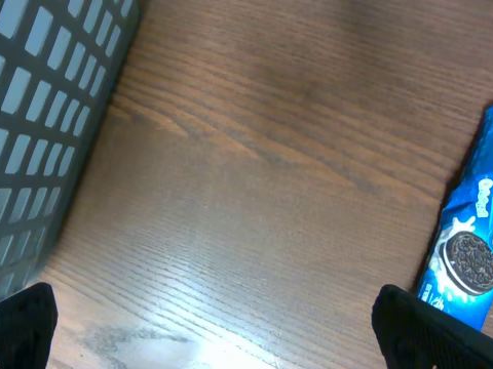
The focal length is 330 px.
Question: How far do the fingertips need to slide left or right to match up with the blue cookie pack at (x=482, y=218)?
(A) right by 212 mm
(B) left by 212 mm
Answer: A

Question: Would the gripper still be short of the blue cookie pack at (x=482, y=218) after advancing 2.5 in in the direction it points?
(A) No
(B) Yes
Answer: B

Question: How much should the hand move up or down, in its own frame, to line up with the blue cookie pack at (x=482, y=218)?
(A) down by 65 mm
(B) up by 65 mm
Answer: A

